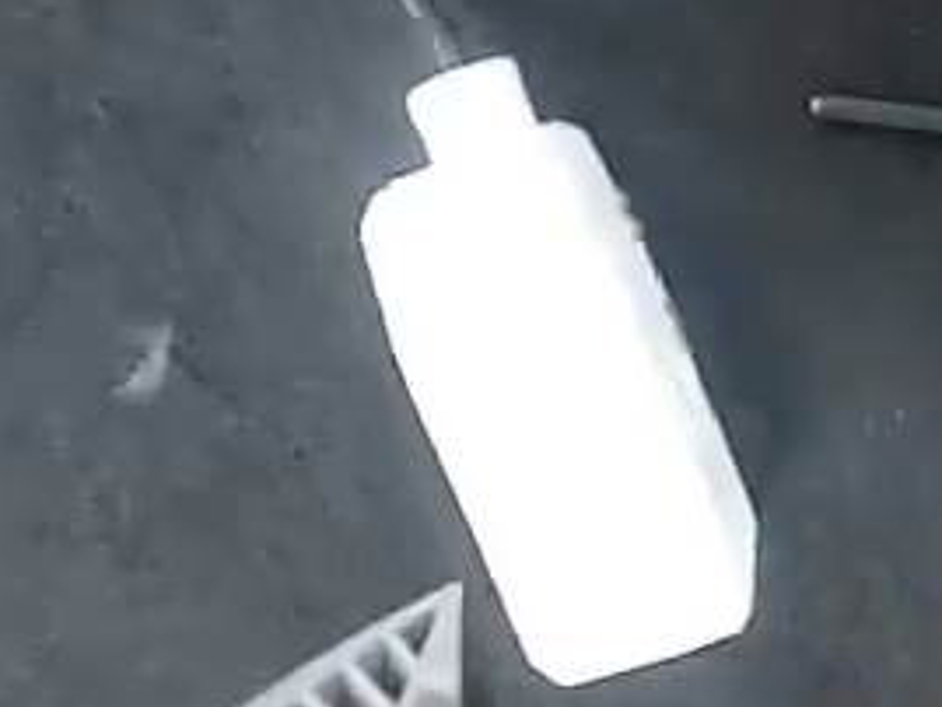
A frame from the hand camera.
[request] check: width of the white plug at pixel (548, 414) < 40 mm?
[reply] yes
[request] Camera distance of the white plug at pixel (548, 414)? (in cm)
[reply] In camera coordinates, the white plug at pixel (548, 414) has a depth of 13.7 cm.
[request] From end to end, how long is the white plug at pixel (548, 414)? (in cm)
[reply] Along its longest axis, the white plug at pixel (548, 414) measures 5.6 cm.
